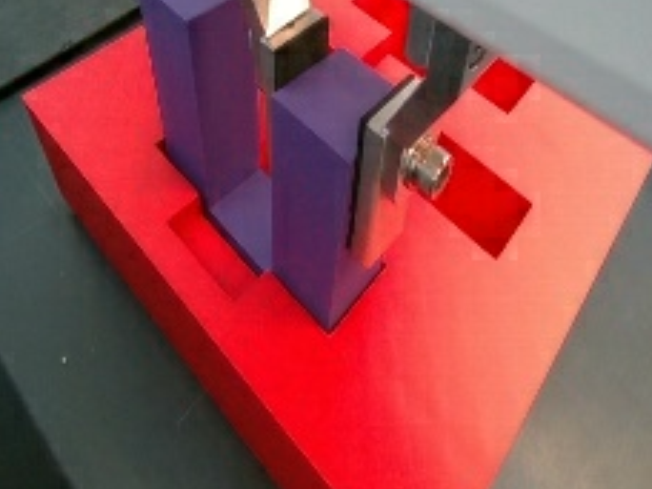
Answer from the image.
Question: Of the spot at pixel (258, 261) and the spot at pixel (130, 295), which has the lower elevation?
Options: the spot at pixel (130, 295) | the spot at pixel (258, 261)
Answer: the spot at pixel (130, 295)

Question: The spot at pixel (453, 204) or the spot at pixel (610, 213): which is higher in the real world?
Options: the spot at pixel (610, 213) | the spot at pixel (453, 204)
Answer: the spot at pixel (610, 213)

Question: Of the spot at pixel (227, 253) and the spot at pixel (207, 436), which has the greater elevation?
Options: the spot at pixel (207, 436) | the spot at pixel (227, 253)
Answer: the spot at pixel (227, 253)

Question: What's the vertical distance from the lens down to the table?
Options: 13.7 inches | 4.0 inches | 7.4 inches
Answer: 7.4 inches

